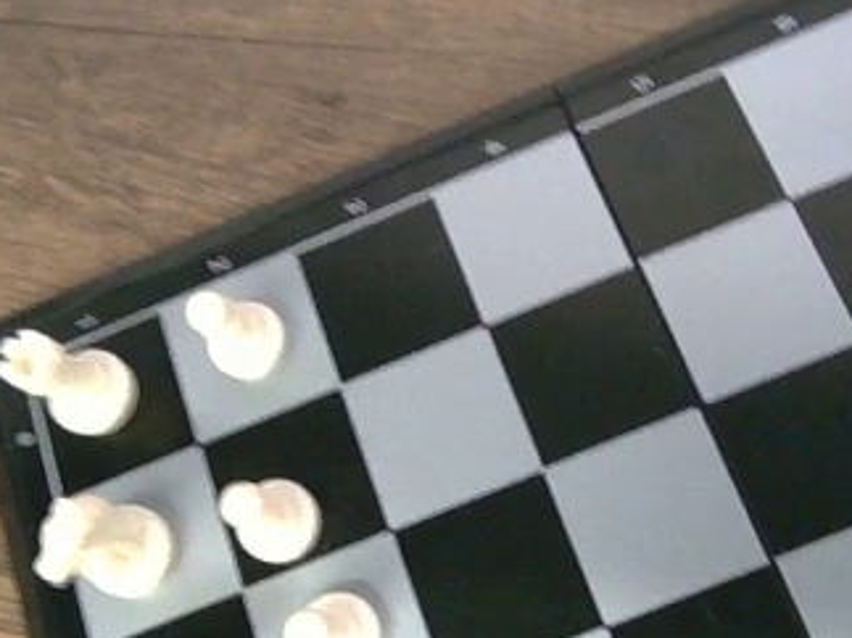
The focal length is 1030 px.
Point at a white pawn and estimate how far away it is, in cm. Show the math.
Location: (243, 333)
Opposite edges: (223, 373), (241, 301)
Apparent size = √((241 - 223)² + (373 - 301)²) = 74 px
Physical size ≈ 1.6 cm
Distance = focal length × physical size / apparent size = 1030 × 1.6 / 74 = 22.3 cm
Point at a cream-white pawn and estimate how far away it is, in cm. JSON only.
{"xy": [91, 388], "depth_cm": 20.7}
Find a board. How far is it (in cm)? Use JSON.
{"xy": [681, 399], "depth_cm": 19.6}
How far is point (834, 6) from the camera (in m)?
0.211
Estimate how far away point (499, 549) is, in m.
0.195
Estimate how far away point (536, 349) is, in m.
0.203
